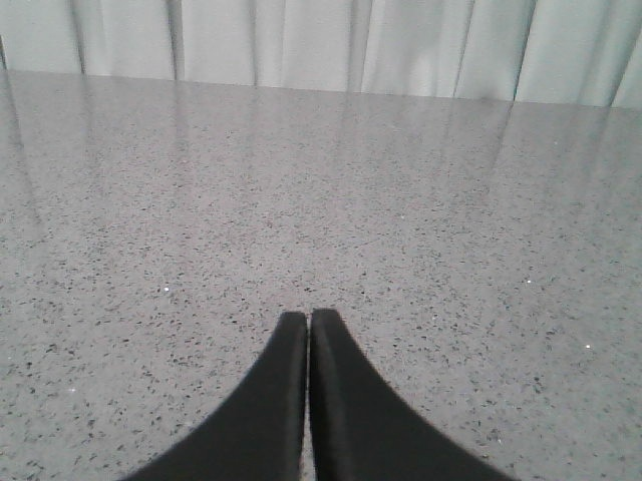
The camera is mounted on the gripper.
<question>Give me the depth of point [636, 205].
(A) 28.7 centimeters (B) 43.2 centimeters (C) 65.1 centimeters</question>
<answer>B</answer>
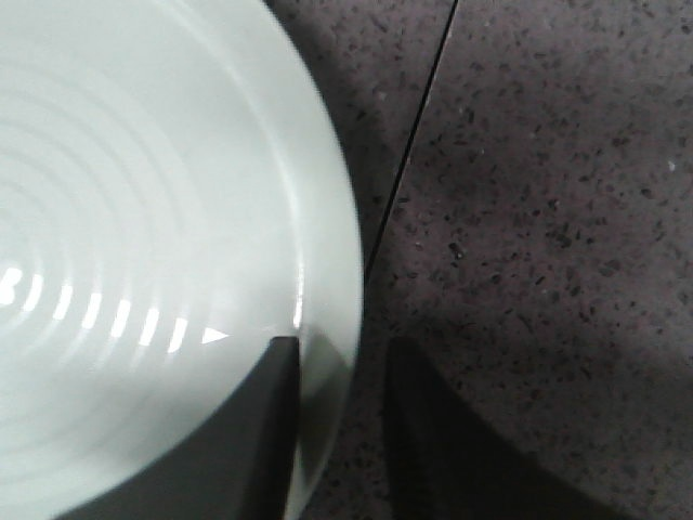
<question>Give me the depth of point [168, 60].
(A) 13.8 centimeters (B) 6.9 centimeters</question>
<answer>A</answer>
